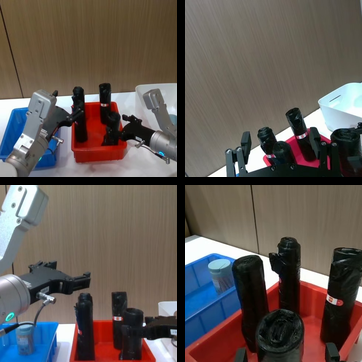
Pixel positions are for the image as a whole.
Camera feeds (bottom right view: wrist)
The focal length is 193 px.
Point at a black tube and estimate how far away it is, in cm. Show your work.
Pixel: (280, 344)
Endpoints: (257, 352), (303, 349)
Size in pixels = sqrt((303 - 257)**2 + (352 - 349)**2) = 46 px
True size ~ 3.6 cm
Depth = focal length * true size / size in pixels = 193 * 3.6 / 46 = 15.1 cm
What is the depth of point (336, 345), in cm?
32.1
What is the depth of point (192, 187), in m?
0.69
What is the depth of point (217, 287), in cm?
43.1
